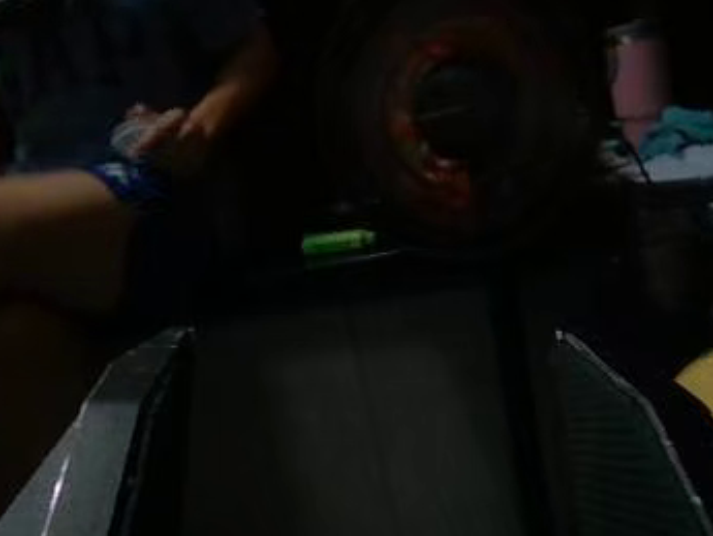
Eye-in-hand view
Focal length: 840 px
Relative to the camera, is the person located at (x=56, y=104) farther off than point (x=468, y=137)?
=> Yes
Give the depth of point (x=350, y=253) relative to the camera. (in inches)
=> Somewhere near 42.8 inches.
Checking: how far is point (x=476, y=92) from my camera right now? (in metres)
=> Estimated at 0.913 metres.
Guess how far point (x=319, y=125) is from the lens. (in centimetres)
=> About 98.4 centimetres.
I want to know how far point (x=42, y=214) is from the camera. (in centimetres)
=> Depth: 89.6 centimetres.
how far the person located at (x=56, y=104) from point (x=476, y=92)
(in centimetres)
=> Best guess: 60.1 centimetres.
